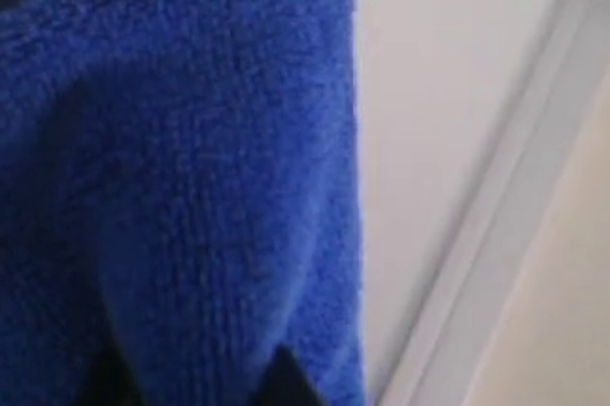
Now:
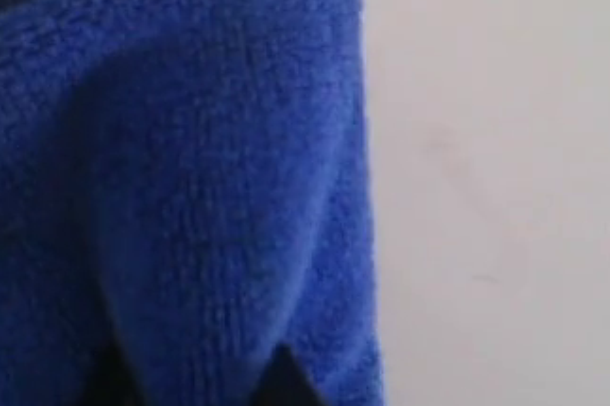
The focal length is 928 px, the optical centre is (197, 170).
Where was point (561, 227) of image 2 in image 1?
hidden
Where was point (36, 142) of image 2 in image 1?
moved
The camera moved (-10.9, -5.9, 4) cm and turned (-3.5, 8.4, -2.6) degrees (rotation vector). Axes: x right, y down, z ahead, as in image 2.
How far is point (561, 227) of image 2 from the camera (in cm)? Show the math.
In image 1: hidden, so can't triangulate
Depth by eye ≈ 15.9 cm
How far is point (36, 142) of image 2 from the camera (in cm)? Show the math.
In image 1: it moved, so can't triangulate
Depth by eye ≈ 10.5 cm
